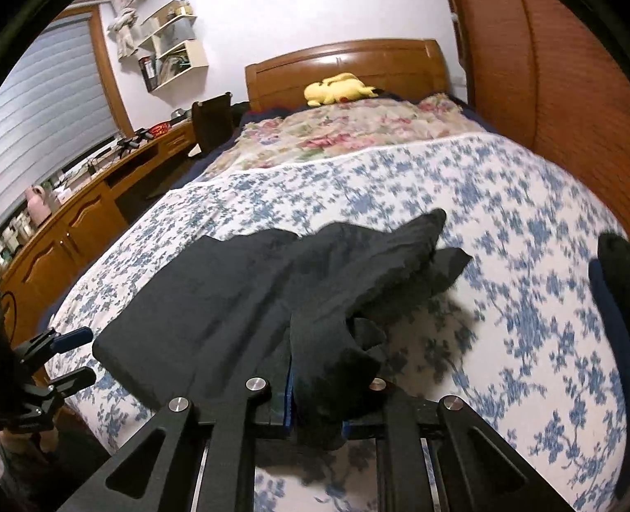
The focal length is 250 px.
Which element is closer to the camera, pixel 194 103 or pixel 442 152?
pixel 442 152

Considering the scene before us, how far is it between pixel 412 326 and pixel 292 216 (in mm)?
334

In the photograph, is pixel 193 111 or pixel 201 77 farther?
pixel 201 77

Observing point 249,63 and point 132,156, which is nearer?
point 132,156

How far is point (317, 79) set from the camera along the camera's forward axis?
1.43 metres

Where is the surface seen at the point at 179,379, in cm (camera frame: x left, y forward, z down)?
(14.4, 22.0, 12.9)

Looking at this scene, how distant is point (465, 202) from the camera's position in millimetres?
401

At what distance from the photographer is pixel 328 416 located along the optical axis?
7.2 centimetres

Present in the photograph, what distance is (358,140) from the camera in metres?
0.85

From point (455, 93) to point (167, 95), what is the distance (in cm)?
229.9

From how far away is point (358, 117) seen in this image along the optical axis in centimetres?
115.4

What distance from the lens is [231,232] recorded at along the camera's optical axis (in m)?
0.52

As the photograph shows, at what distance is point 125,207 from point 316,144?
3.804 ft

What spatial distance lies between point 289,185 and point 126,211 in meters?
1.19

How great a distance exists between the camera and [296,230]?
0.47 meters

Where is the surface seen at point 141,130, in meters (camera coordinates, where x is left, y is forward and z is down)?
(1.250, 1.373, -0.931)

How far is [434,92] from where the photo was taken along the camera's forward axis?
49.80 inches

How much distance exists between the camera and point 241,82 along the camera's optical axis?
5.245 ft

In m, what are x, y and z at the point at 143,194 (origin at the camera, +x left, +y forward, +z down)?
(1.078, 1.322, -0.408)

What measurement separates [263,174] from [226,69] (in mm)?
1561

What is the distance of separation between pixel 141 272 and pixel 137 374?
13.59 inches

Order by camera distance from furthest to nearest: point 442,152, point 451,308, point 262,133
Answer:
point 262,133
point 442,152
point 451,308

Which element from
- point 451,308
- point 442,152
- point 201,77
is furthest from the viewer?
point 201,77
